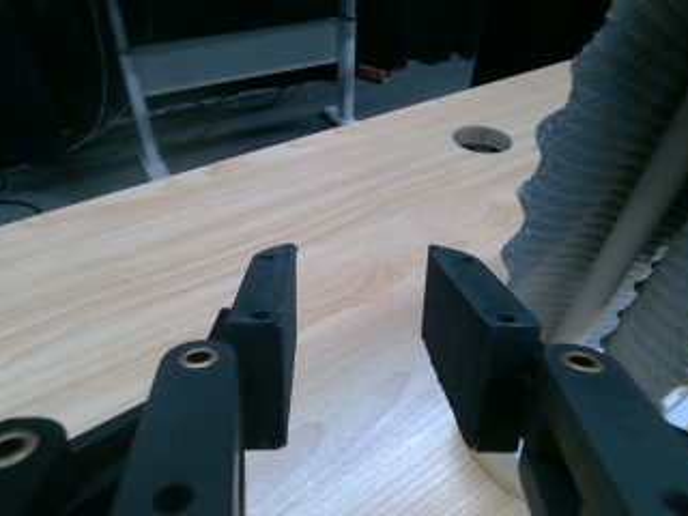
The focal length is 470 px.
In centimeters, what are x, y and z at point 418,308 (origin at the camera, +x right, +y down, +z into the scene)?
(4.0, 2.8, 25.8)

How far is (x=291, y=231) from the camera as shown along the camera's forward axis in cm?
30.4

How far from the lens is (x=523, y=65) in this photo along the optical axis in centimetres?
131.3

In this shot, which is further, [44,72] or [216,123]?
[216,123]

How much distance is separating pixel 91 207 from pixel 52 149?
1.165 metres

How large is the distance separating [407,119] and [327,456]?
1.064 ft

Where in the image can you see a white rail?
(663, 162)

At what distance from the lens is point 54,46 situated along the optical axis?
149.2 centimetres

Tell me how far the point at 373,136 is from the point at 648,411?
0.366 meters

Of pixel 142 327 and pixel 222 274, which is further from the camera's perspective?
pixel 222 274

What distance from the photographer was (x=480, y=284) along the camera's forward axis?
8.8 centimetres

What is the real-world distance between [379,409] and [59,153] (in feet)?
4.511

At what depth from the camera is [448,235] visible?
12.03 inches

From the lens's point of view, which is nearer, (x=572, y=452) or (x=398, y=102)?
(x=572, y=452)

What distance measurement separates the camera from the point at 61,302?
0.250 m

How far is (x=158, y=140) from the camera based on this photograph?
1705 millimetres

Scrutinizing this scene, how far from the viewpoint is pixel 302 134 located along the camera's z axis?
1767mm

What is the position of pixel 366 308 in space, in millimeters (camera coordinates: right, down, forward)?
(12, 28, 256)
